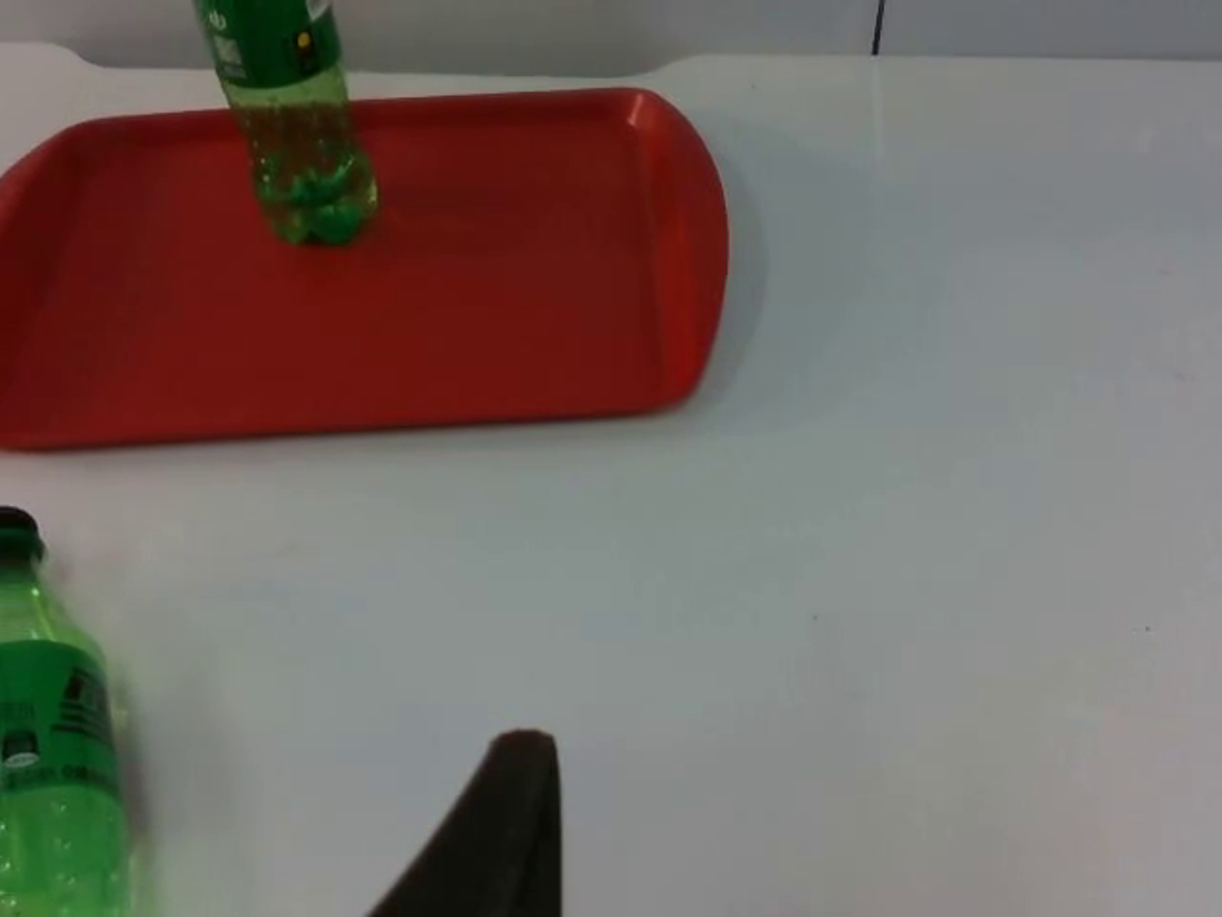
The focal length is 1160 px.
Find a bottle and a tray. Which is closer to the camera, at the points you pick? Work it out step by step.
Bottle: at (273, 46), depth ≈ 53.1 cm
Tray: at (537, 276), depth ≈ 59.7 cm
Compare the depths: 53.1 < 59.7
Closer to the camera: bottle
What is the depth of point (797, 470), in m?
0.509
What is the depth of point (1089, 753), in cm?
41.9
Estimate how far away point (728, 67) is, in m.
0.716
